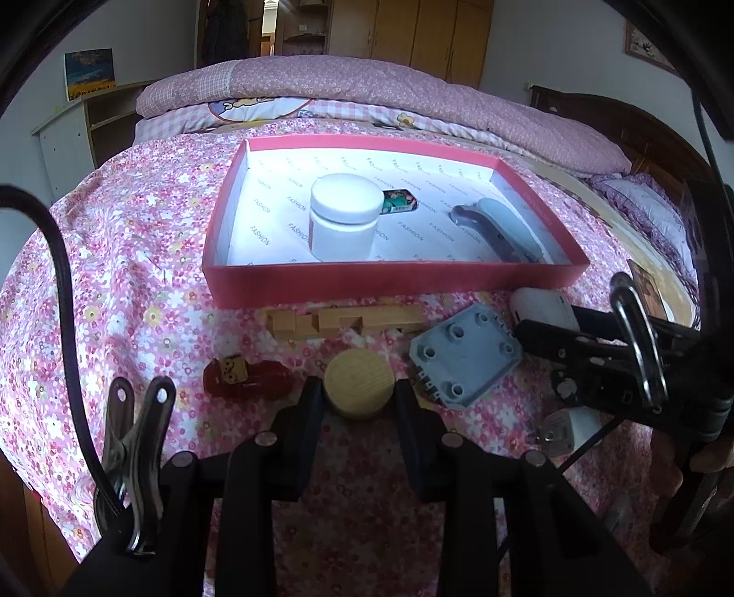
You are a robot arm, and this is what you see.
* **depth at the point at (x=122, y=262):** 13 cm
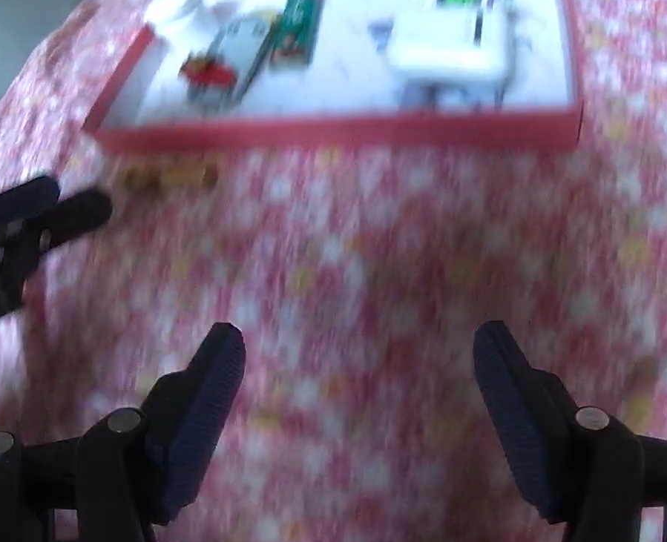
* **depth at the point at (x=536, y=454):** 7 cm
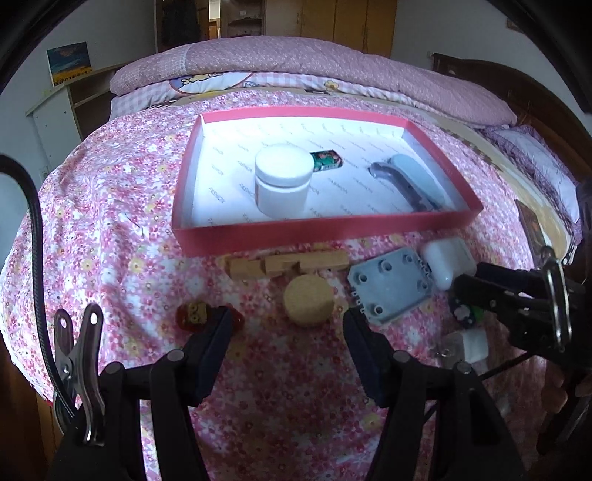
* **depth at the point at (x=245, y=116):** 22 cm
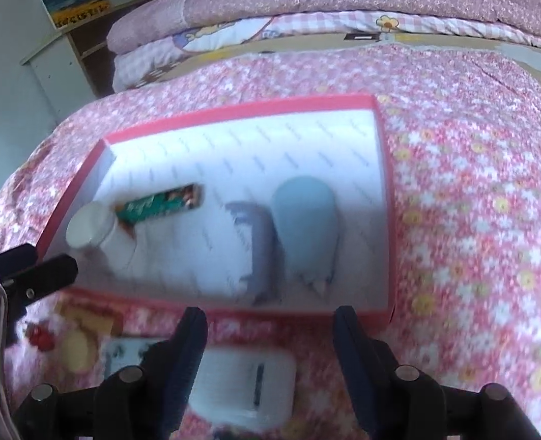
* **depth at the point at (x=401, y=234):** 18 cm
